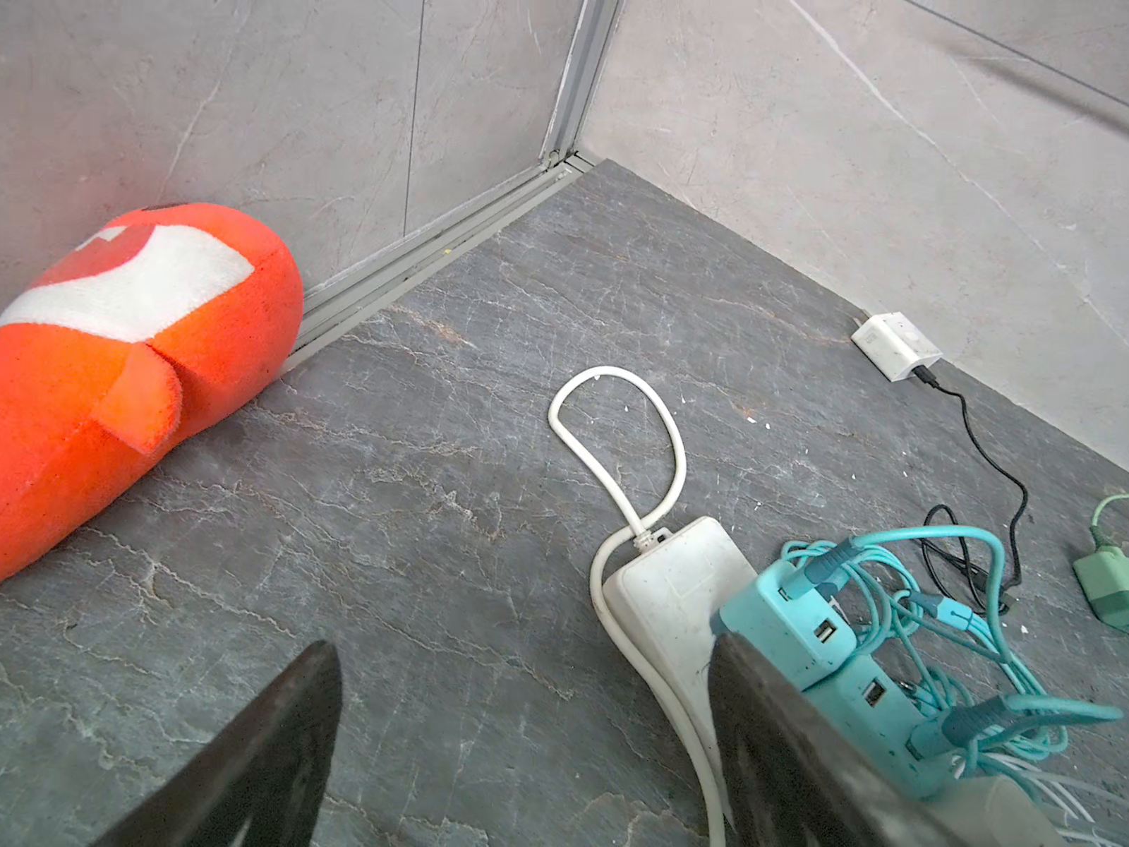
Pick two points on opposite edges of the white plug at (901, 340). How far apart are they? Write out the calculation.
Real span ≈ 5.3 cm
Opposite edges: (876, 365), (916, 327)
Apparent span = sqrt((916 - 876)^2 + (365 - 327)^2) = 55 px
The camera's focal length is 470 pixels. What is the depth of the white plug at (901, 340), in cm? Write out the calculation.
Depth = focal length * real span / apparent span = 470 * 5.3 / 55 = 45.3 cm
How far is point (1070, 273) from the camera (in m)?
0.46
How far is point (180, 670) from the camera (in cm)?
19.2
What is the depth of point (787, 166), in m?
0.53
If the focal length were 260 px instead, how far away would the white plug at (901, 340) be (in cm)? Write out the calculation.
Depth = focal length * real span / apparent span = 260 * 5.3 / 55 = 25.1 cm
